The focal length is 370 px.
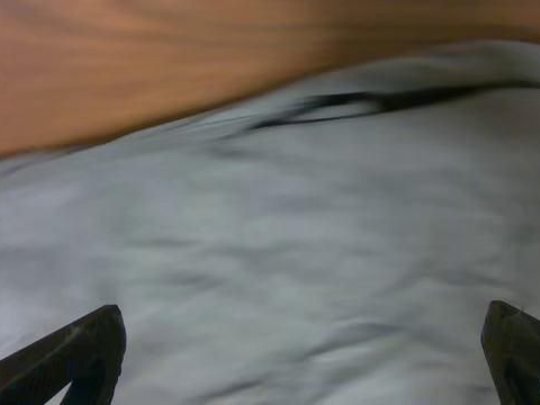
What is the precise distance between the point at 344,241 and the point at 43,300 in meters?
0.232

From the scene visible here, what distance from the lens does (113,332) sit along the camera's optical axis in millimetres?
95

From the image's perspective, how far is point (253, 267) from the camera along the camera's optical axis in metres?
0.269

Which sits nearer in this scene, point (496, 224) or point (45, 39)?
point (496, 224)

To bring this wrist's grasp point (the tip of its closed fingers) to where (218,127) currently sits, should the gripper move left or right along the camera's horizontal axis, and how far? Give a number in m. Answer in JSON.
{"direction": "left", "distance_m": 0.044}

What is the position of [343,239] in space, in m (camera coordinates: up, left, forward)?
(-0.026, -0.053, 0.260)

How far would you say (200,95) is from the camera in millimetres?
269

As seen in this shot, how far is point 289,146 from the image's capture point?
0.262m

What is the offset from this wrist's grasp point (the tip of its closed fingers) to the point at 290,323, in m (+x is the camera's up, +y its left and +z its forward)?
(-0.054, -0.008, 0.173)

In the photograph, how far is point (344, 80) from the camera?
0.255 m

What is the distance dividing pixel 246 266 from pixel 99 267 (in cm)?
11.2

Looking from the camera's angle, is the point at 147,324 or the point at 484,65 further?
the point at 147,324

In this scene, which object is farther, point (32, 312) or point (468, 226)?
point (32, 312)

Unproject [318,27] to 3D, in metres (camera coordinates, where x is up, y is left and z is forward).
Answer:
(0.124, -0.035, 0.256)

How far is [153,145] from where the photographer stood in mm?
275

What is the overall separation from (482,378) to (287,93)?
249mm

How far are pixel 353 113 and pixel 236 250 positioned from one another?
0.130m

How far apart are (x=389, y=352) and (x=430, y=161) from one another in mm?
141

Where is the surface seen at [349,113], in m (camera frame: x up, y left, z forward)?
(0.064, -0.057, 0.256)

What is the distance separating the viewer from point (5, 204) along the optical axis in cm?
29.2

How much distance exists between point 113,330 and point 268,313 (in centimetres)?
18.5

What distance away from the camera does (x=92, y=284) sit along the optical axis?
11.23 inches

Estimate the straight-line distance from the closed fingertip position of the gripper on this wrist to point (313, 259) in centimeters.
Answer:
17.1

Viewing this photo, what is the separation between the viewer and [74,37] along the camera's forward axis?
0.279m

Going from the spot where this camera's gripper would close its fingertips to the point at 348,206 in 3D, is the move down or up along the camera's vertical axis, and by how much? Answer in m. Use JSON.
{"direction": "up", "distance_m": 0.032}
